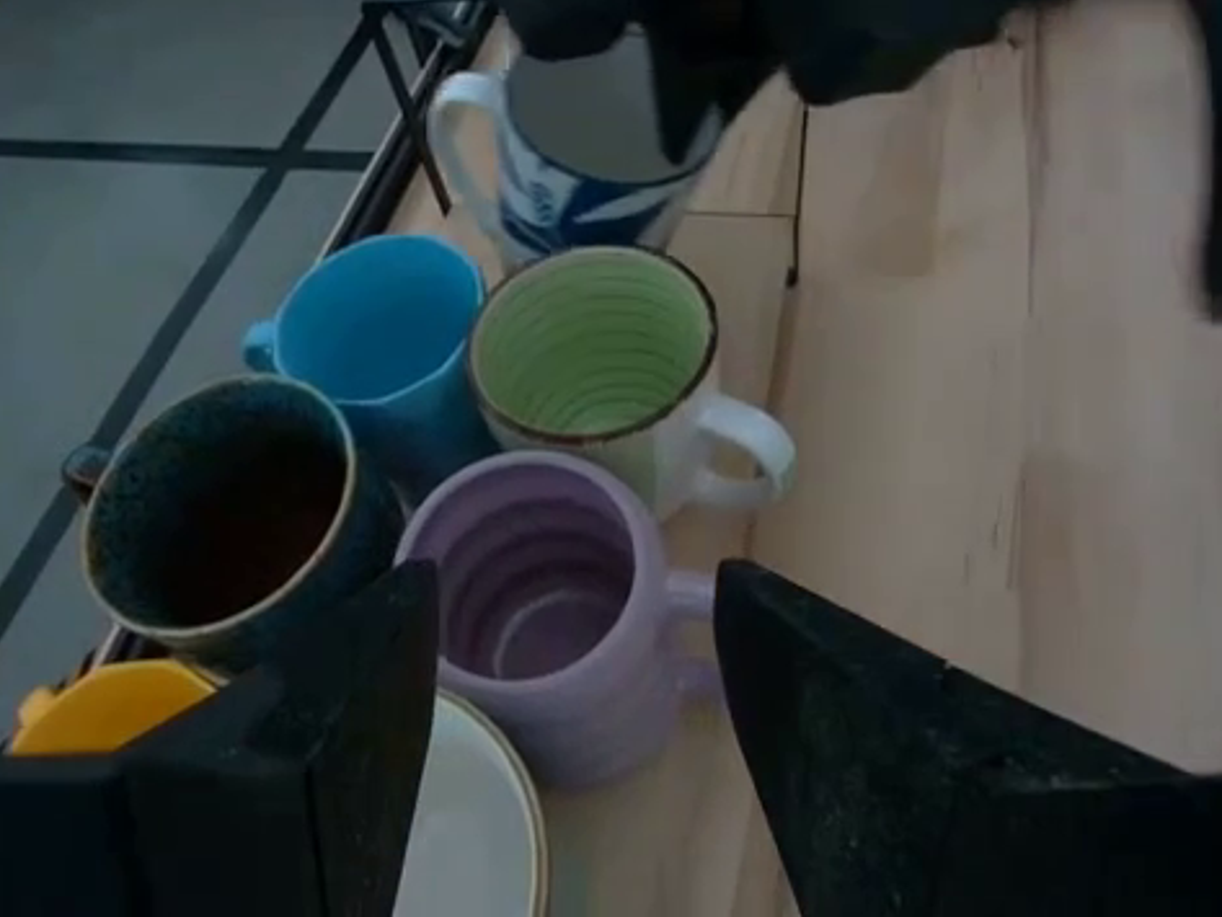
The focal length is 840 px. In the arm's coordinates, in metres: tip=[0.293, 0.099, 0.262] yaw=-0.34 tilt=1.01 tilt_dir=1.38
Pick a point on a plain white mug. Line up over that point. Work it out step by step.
Plain white mug: pixel (476, 814)
Going straight down, the gripper lands: below the image
Offset right in the image ≈ -0.047 m
Offset up in the image ≈ 0.004 m
Image right, in the arm's axes = (cos(yaw), sin(yaw)) = (cos(-0.34), sin(-0.34)) = (0.943, -0.333)
Image up, in the arm's axes = (-sin(yaw), cos(yaw)) = (0.333, 0.943)
Move = offset right * image right + offset up * image up = -0.047 * (0.943, -0.333) + 0.004 * (0.333, 0.943) = (-0.043, 0.019) m
New position = tip + move = (0.293, 0.099) + (-0.043, 0.019) = (0.250, 0.118) m
Length of the move = sqrt((-0.043)^2 + 0.019^2) = 0.047 m
Already lined up (within 0.02 m)? 0.047 >= 0.02, so no
